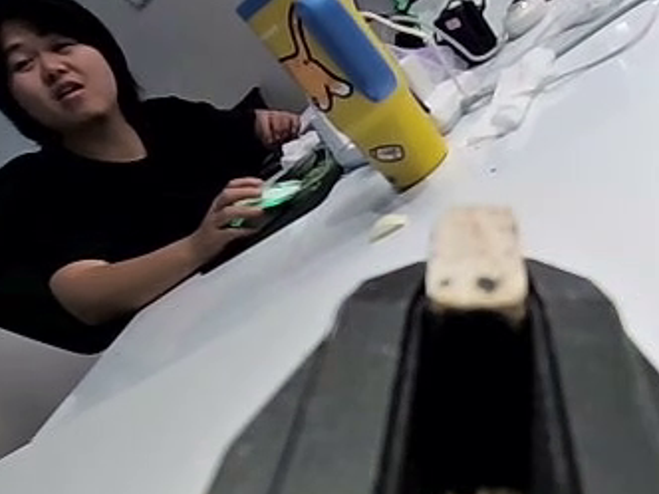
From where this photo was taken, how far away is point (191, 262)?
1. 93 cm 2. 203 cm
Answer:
1
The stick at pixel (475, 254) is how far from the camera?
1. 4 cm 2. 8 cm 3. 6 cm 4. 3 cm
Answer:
2
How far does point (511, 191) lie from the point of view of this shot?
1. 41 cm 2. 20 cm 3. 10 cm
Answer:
1
